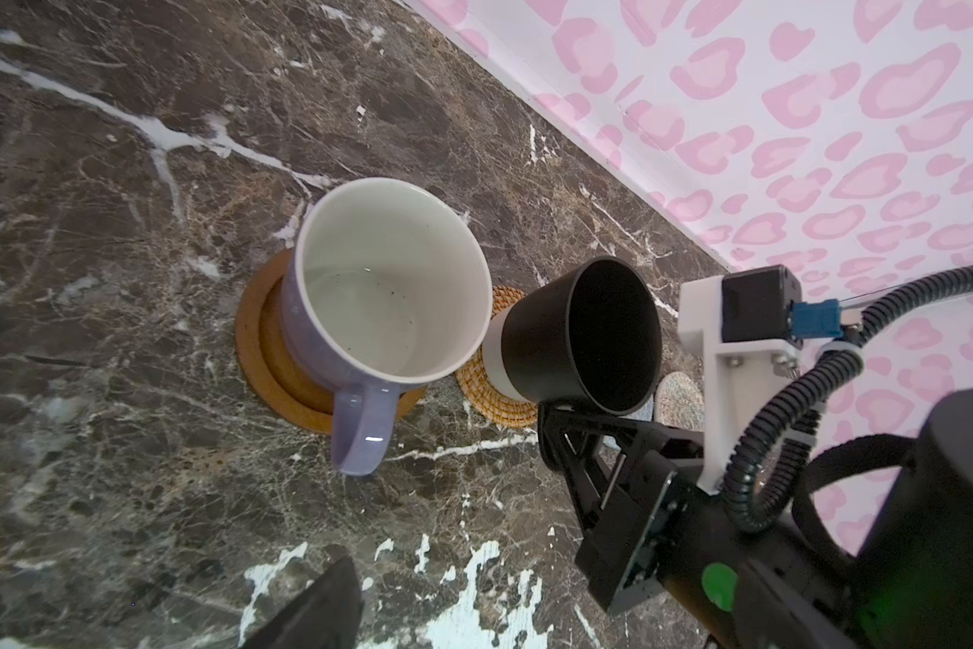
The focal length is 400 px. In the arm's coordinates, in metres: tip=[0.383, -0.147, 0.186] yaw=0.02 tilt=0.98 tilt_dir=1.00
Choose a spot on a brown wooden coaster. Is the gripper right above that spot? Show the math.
Brown wooden coaster: pixel (266, 363)
Where the gripper would land: (337, 529)
Offset right in the picture ≈ -0.047 m
Offset up in the picture ≈ 0.079 m
Picture right, in the arm's axes = (cos(yaw), sin(yaw)) = (cos(0.02), sin(0.02)) = (1.000, 0.020)
Picture up, in the arm's axes = (-sin(yaw), cos(yaw)) = (-0.020, 1.000)
Move = offset right × picture right + offset up × picture up = -0.047 × (1.000, 0.020) + 0.079 × (-0.020, 1.000) = (-0.049, 0.078) m
Goal = tip + move = (0.383, -0.147) + (-0.049, 0.078) = (0.334, -0.069) m
Length of the move = √((-0.049)² + 0.078²) = 0.092 m
Lined up (within 0.02 m)? 0.092 ≥ 0.02, so no
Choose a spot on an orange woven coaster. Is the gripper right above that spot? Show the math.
Orange woven coaster: pixel (494, 398)
Where the gripper would land: (337, 529)
Offset right in the picture ≈ 0.096 m
Offset up in the picture ≈ 0.079 m
Picture right, in the arm's axes = (cos(yaw), sin(yaw)) = (cos(0.02), sin(0.02)) = (1.000, 0.020)
Picture up, in the arm's axes = (-sin(yaw), cos(yaw)) = (-0.020, 1.000)
Move = offset right × picture right + offset up × picture up = 0.096 × (1.000, 0.020) + 0.079 × (-0.020, 1.000) = (0.094, 0.081) m
Goal = tip + move = (0.383, -0.147) + (0.094, 0.081) = (0.477, -0.066) m
Length of the move = √(0.094² + 0.081²) = 0.124 m
Lined up (within 0.02 m)? 0.124 ≥ 0.02, so no
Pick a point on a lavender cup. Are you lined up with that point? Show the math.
Lavender cup: pixel (385, 288)
Where the gripper would land: (337, 529)
Offset right in the picture ≈ 0.007 m
Offset up in the picture ≈ 0.133 m
Picture right, in the arm's axes = (cos(yaw), sin(yaw)) = (cos(0.02), sin(0.02)) = (1.000, 0.020)
Picture up, in the arm's axes = (-sin(yaw), cos(yaw)) = (-0.020, 1.000)
Move = offset right × picture right + offset up × picture up = 0.007 × (1.000, 0.020) + 0.133 × (-0.020, 1.000) = (0.004, 0.133) m
Goal = tip + move = (0.383, -0.147) + (0.004, 0.133) = (0.387, -0.014) m
Length of the move = √(0.004² + 0.133²) = 0.133 m
Lined up (within 0.02 m)? 0.133 ≥ 0.02, so no
